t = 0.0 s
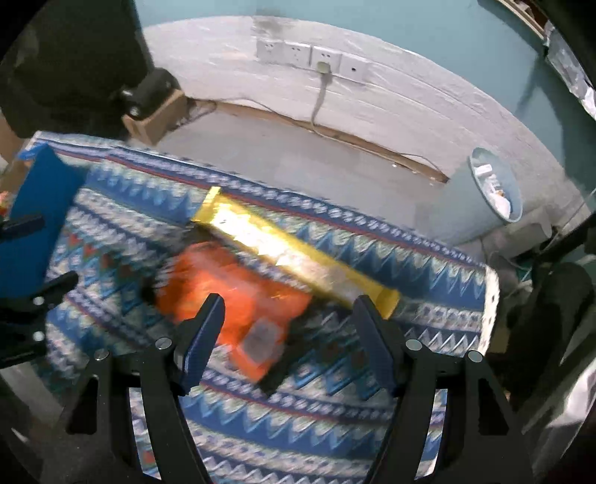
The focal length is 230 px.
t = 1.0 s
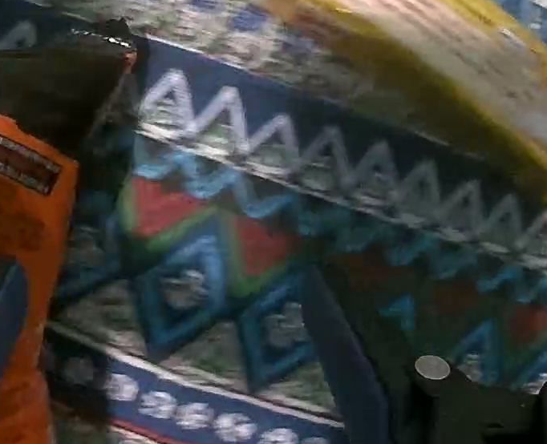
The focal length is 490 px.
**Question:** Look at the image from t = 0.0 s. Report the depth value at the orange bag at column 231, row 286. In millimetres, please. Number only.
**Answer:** 163

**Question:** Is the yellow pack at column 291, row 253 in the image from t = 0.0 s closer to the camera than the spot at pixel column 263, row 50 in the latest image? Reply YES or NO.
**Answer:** NO

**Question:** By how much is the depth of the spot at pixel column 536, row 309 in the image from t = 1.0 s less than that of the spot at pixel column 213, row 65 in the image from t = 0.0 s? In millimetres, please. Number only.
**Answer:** 435

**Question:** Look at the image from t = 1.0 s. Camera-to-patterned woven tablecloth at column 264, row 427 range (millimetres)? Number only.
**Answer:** 162

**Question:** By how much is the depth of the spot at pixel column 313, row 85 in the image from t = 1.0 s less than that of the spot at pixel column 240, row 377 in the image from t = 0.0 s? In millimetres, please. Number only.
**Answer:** 50

